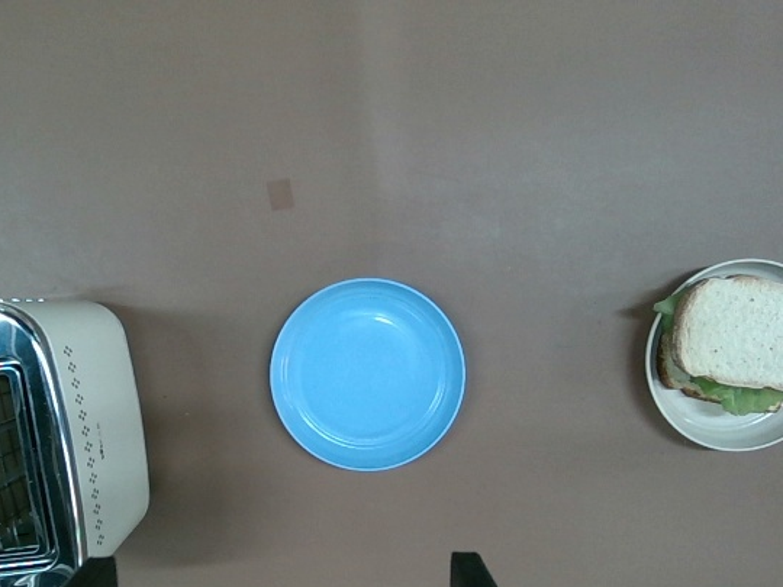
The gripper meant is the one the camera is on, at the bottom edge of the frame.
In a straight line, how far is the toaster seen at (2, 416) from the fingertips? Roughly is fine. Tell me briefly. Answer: The toaster seen at (2, 416) lies roughly 15in from the fingertips.
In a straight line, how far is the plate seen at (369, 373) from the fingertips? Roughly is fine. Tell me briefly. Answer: The plate seen at (369, 373) lies roughly 17in from the fingertips.
